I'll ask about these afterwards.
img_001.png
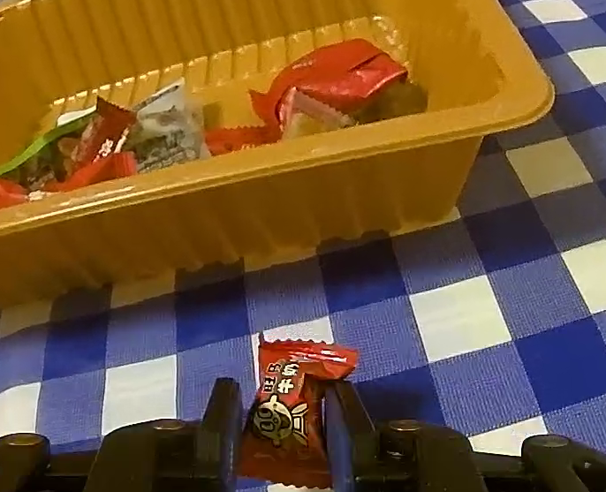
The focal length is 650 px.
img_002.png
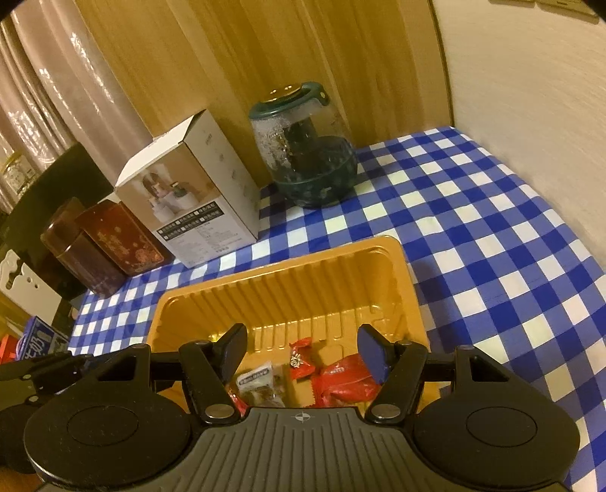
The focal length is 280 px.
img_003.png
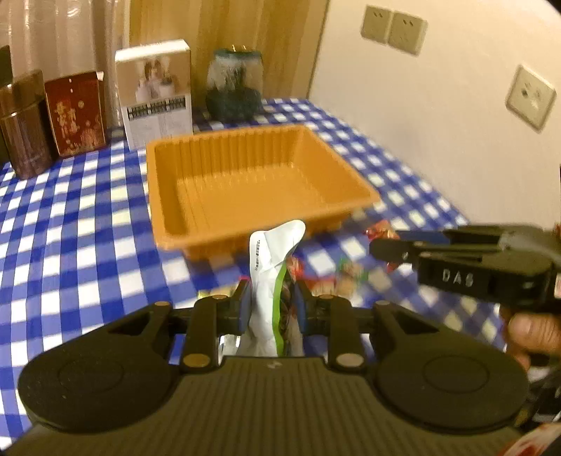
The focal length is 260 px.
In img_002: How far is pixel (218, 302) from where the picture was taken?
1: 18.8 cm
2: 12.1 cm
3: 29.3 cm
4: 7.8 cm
3
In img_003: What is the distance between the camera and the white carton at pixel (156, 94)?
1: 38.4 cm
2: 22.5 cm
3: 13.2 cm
1
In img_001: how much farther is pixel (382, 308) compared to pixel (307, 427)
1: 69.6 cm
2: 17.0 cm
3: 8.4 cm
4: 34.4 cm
3
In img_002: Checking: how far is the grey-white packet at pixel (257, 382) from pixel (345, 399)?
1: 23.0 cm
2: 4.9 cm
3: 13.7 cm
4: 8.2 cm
4
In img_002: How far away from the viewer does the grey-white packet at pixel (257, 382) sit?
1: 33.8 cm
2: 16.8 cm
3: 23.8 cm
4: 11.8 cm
3
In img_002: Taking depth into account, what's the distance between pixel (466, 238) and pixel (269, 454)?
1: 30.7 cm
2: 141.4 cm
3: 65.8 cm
1
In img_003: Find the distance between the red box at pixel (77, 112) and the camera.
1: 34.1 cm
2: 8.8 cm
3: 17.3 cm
1
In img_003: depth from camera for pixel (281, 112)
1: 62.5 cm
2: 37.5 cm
1
